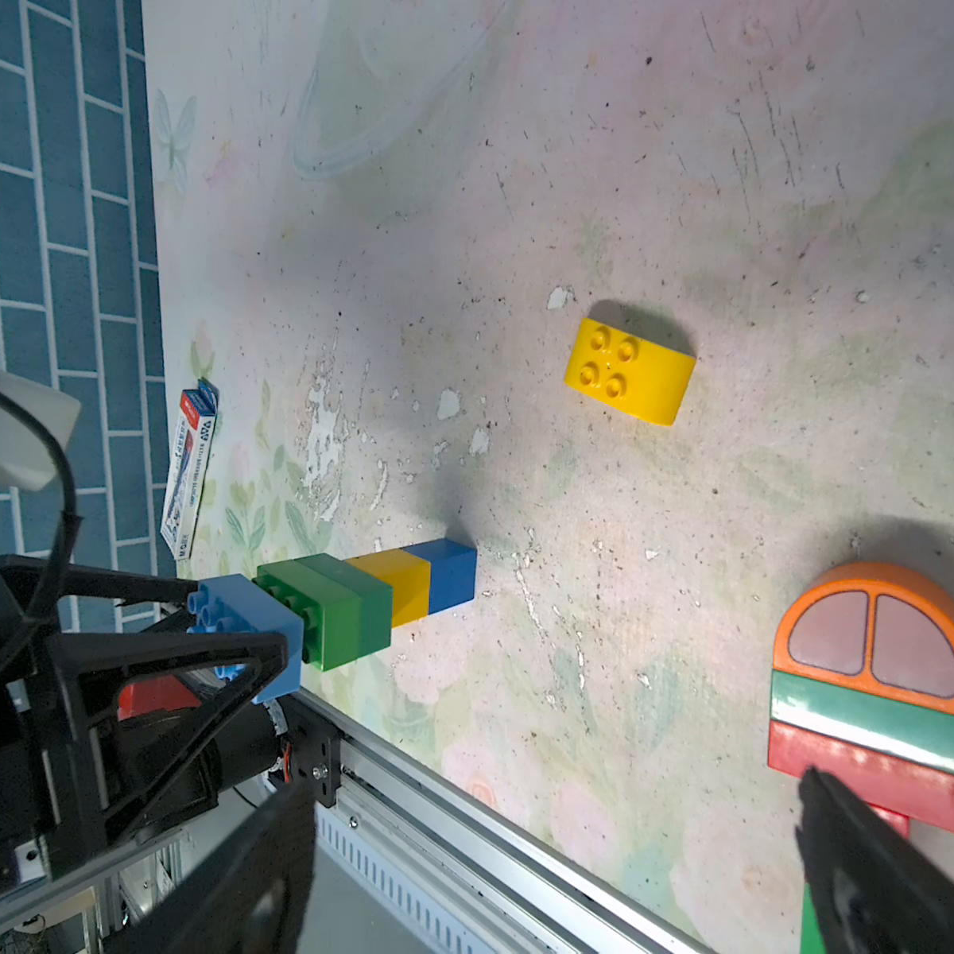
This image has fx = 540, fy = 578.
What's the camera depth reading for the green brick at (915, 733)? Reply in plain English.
Roughly 17.7cm from the viewpoint.
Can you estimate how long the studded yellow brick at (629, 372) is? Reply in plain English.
It's 5.6cm long.
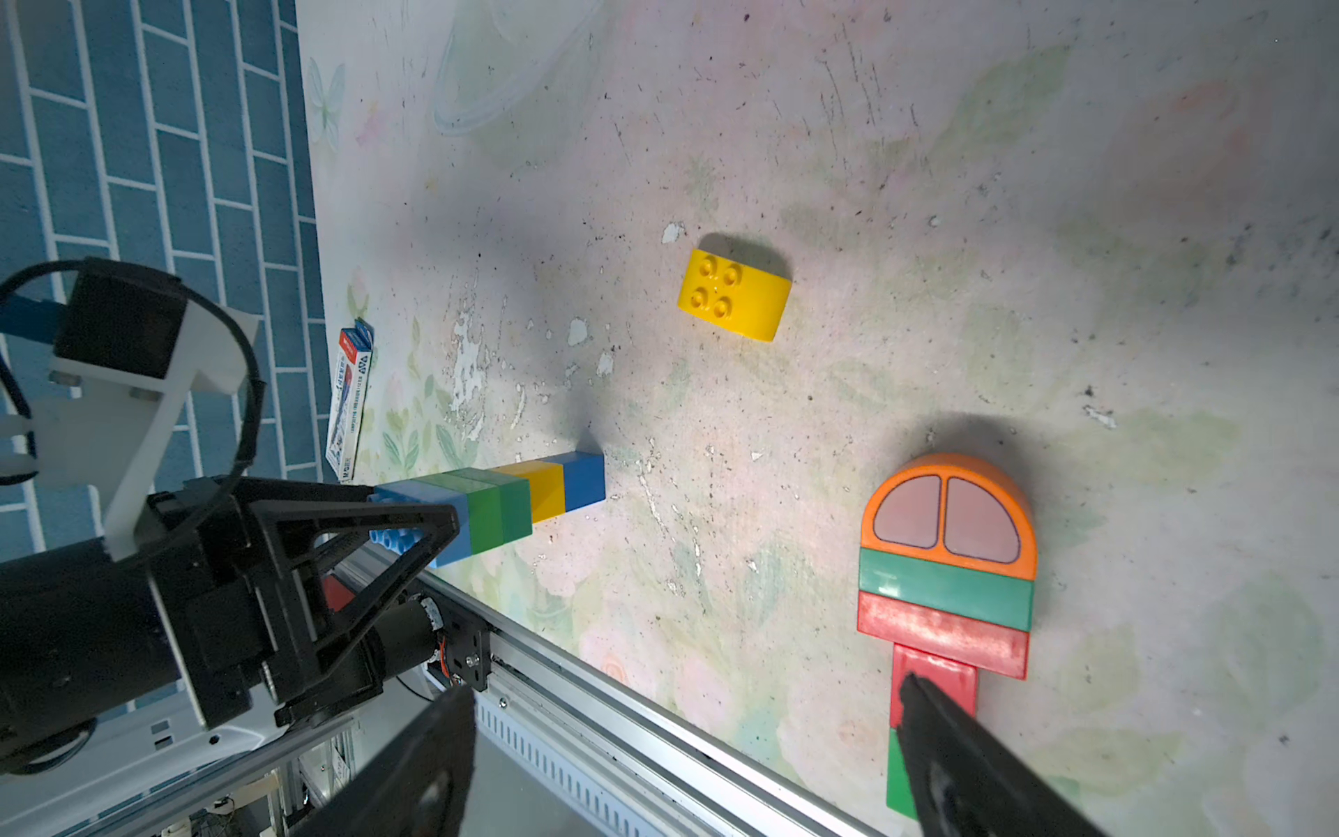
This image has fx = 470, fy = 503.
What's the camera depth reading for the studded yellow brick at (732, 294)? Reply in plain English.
Roughly 24.7cm from the viewpoint.
